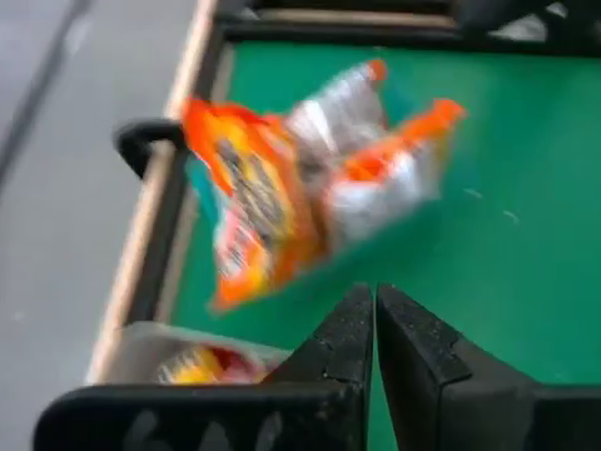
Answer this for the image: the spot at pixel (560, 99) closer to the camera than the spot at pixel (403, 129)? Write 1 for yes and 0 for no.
0
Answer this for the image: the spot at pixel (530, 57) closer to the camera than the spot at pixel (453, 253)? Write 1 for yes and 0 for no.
0
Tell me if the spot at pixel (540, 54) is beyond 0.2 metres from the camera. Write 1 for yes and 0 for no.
1
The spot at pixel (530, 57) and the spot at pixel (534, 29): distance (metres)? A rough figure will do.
0.03 metres
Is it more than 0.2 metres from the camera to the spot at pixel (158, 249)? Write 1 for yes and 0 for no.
1
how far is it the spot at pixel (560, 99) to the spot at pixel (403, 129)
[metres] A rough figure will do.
0.23 metres
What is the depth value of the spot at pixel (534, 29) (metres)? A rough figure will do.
0.40 metres
